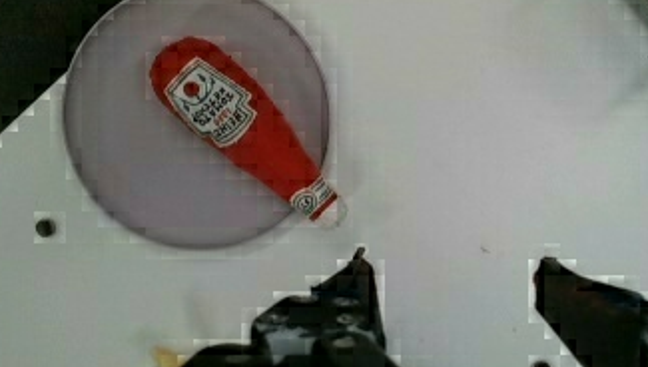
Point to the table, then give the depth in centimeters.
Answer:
[505, 140], 57.7 centimeters

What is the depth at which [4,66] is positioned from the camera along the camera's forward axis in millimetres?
1290

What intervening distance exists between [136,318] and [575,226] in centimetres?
41.9

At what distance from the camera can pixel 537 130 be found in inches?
22.71

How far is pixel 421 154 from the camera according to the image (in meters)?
0.575

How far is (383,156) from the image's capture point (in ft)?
1.879

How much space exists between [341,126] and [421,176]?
3.49 inches

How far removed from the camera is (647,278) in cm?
58.0

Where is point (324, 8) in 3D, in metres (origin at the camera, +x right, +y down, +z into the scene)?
(0.000, -0.159, 0.559)

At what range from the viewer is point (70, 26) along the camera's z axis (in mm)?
1284

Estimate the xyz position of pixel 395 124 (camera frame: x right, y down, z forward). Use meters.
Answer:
(0.067, -0.055, 0.571)

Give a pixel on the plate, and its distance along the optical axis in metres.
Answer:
(124, 158), 0.563 metres

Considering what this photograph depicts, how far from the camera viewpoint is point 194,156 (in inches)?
22.25

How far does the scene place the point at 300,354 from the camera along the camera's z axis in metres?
0.110

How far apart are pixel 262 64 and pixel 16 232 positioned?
10.63 inches

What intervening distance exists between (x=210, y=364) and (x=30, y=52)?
135.6 centimetres

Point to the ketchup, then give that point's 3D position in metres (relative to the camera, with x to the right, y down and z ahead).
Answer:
[240, 124], at (-0.072, -0.051, 0.530)
